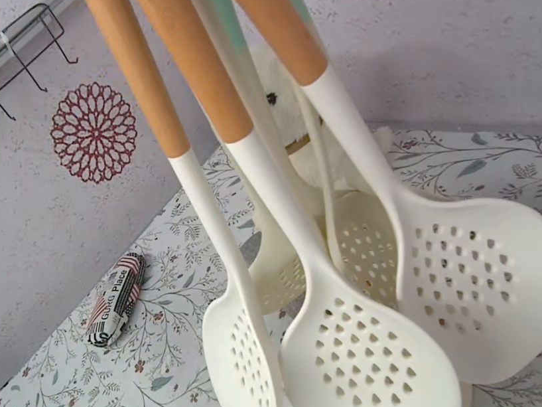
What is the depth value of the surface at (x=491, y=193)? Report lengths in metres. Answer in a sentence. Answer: The photo places the surface at (x=491, y=193) at a depth of 0.541 meters.
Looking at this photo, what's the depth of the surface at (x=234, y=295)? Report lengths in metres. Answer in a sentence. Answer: In camera coordinates, the surface at (x=234, y=295) has a depth of 0.325 meters.
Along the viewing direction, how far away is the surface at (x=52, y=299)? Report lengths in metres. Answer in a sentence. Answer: Seen from the camera, the surface at (x=52, y=299) lies at a depth of 0.769 meters.
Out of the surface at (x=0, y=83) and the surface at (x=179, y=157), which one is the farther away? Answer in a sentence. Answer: When the surface at (x=0, y=83) and the surface at (x=179, y=157) are compared by camera distance, the farther is the surface at (x=0, y=83).
